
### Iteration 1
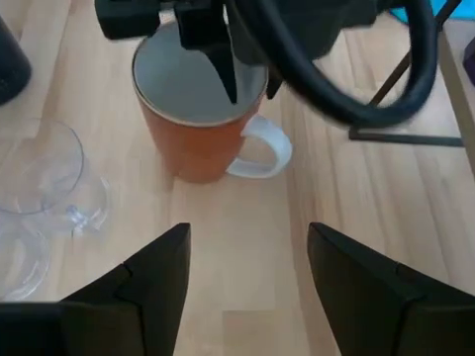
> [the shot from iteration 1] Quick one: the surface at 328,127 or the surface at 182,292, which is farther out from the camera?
The surface at 328,127
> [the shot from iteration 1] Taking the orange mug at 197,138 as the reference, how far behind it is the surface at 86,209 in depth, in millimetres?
Around 71 millimetres

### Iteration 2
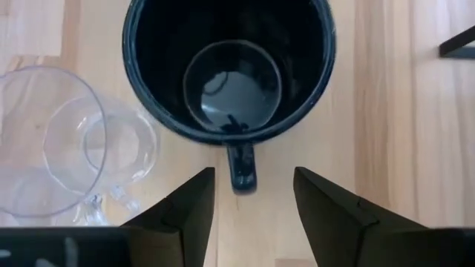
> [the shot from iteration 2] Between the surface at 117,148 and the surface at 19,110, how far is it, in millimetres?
Around 89 millimetres
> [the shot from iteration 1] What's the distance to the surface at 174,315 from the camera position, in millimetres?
Around 80 millimetres

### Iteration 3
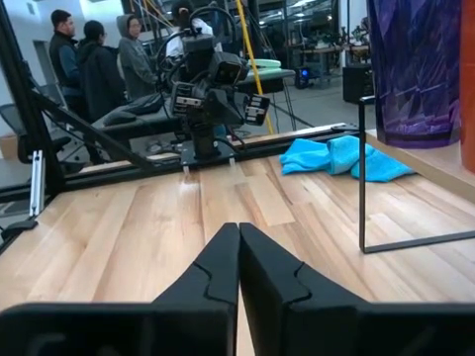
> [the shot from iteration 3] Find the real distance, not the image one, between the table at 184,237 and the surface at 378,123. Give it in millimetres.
Around 302 millimetres
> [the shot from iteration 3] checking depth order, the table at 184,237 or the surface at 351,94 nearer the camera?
The table at 184,237
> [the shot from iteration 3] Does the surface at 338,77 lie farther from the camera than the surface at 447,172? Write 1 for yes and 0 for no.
1
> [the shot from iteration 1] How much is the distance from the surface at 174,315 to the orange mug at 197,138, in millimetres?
Around 152 millimetres
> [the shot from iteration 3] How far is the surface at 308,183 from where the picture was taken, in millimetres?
Around 594 millimetres
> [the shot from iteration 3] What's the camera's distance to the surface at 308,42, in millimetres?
Around 4178 millimetres
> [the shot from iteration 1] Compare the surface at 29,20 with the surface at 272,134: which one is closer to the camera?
The surface at 272,134
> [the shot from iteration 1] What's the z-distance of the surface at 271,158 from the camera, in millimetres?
Around 332 millimetres
